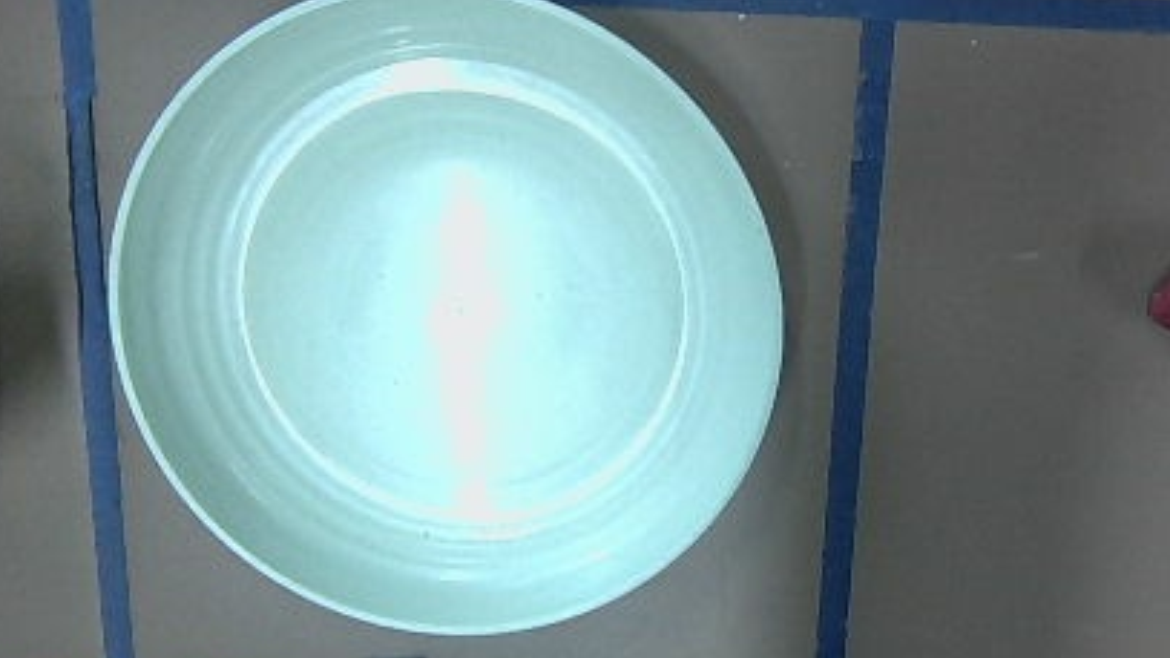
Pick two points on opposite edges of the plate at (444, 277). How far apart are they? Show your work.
True span ~ 19.8 cm
Edge pixels: (110, 307), (780, 307)
Span in the image = 780 - 110 = 670 px
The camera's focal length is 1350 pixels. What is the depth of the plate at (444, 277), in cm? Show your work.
Depth = focal length * true span / span in the image = 1350 * 19.8 / 670 = 39.9 cm
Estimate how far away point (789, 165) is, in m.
0.41
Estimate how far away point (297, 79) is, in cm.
38.7
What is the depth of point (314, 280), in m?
0.41
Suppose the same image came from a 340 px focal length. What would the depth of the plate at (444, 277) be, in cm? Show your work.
Depth = focal length * true span / span in the image = 340 * 19.8 / 670 = 10.0 cm
